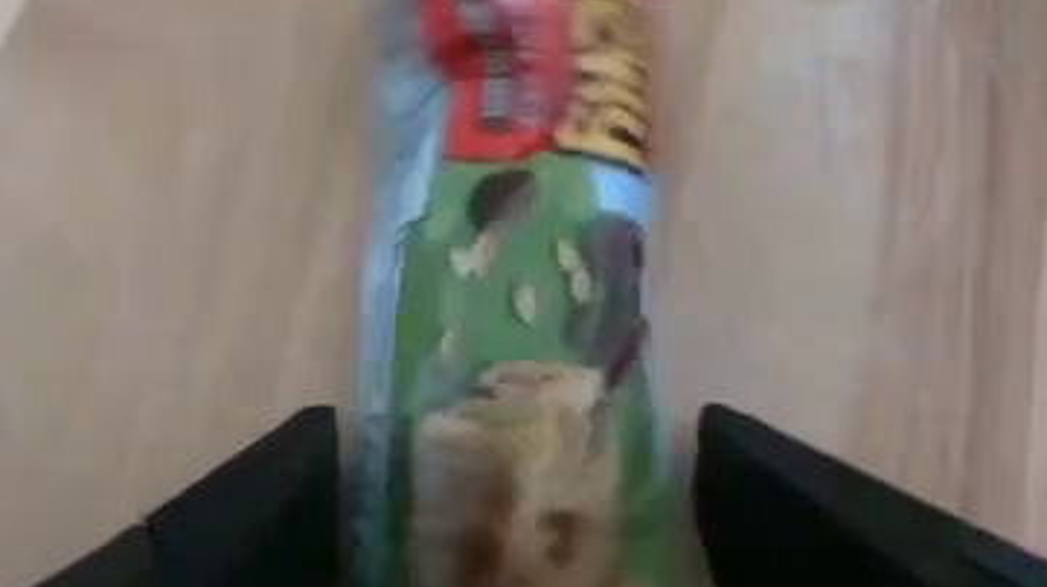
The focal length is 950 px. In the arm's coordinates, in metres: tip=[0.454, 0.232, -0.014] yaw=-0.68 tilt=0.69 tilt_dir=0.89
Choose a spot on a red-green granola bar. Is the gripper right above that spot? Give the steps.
Red-green granola bar: pixel (510, 309)
Where the gripper would land: (515, 441)
Error right in the image ≈ -0.003 m
Error up in the image ≈ 0.010 m
Image right, in the arm's axes = (cos(yaw), sin(yaw)) = (cos(-0.68), sin(-0.68)) = (0.778, -0.629)
Image up, in the arm's axes = (-sin(yaw), cos(yaw)) = (0.629, 0.778)
Move = error right × image right + error up × image up = -0.003 × (0.778, -0.629) + 0.010 × (0.629, 0.778) = (0.004, 0.010) m
Goal = tip + move = (0.454, 0.232) + (0.004, 0.010) = (0.458, 0.242) m
Length of the move = √(0.004² + 0.010²) = 0.011 m
Lined up (within 0.02 m)? 0.011 < 0.02, so yes
